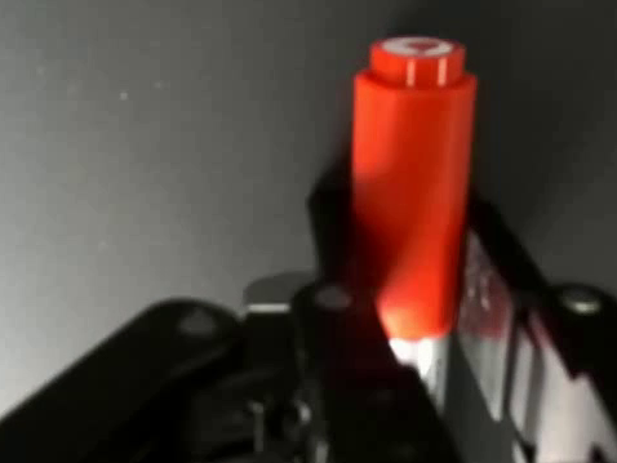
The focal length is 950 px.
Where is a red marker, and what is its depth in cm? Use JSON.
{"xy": [413, 89], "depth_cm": 14.7}
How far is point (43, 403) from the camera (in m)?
0.10
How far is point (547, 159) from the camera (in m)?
0.17
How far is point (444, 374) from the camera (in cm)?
17.0
